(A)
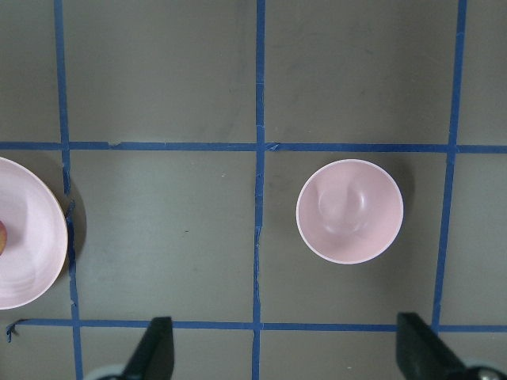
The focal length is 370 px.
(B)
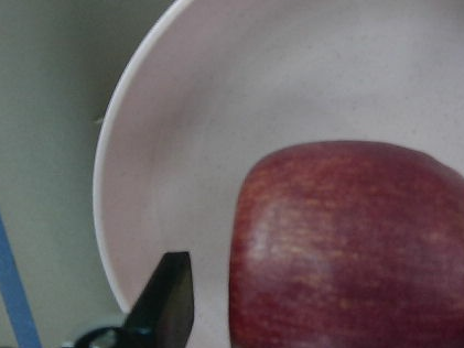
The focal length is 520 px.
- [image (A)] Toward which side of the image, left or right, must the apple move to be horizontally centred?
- Right
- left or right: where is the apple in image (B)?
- Right
